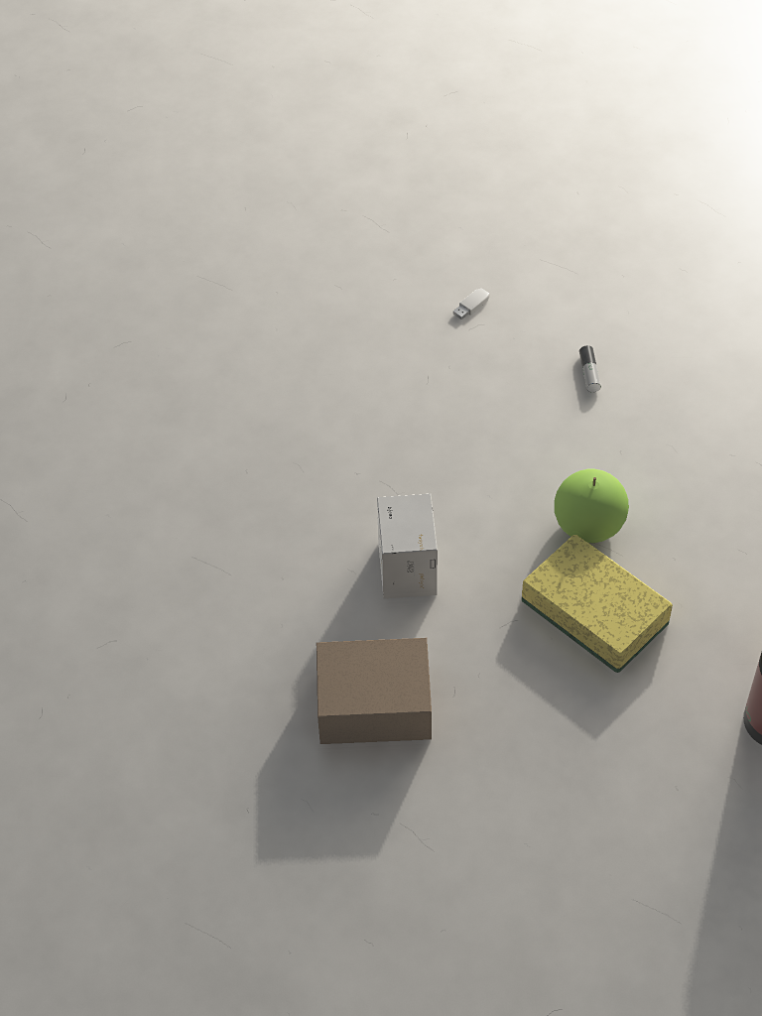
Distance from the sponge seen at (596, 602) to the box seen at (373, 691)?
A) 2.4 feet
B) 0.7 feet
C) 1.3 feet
B
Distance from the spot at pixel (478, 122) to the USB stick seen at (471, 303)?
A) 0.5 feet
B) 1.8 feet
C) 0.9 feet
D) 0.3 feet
C
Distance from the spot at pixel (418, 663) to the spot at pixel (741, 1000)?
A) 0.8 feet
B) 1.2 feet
B
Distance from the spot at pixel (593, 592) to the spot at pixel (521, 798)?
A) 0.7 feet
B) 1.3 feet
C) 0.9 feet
A
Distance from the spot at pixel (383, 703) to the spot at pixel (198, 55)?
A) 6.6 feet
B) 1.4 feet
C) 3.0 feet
C
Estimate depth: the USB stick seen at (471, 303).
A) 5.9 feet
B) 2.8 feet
A
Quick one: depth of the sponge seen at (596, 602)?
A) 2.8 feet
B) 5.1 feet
B
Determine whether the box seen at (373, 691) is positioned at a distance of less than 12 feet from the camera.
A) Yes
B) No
A
